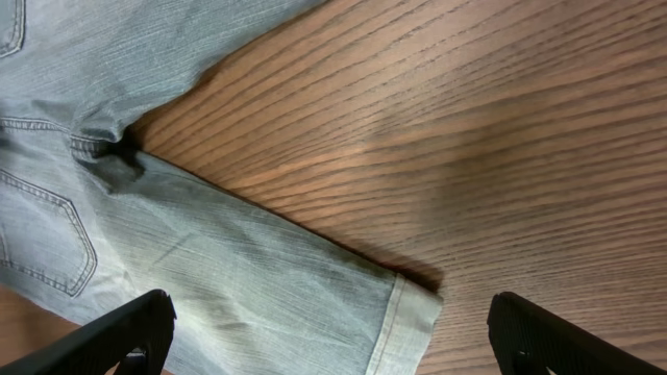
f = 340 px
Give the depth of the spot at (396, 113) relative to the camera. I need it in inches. 8.3 inches
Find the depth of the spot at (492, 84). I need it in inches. 7.5 inches
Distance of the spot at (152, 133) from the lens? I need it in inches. 10.8 inches
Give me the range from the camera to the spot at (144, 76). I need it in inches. 9.7 inches
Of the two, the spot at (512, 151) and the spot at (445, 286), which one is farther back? the spot at (445, 286)
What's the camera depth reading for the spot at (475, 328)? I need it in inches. 9.3 inches
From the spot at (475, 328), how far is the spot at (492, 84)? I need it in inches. 6.5 inches
